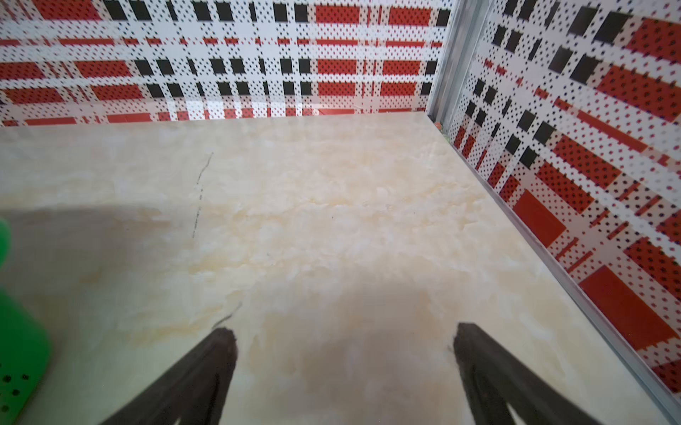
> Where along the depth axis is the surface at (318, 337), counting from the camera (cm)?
Approx. 19 cm
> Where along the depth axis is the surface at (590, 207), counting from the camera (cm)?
Approx. 25 cm
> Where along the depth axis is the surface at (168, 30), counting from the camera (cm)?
Approx. 35 cm
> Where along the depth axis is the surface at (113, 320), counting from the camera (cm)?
Approx. 19 cm
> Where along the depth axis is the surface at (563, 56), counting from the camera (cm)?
Approx. 27 cm
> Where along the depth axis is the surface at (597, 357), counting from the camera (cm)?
Approx. 19 cm
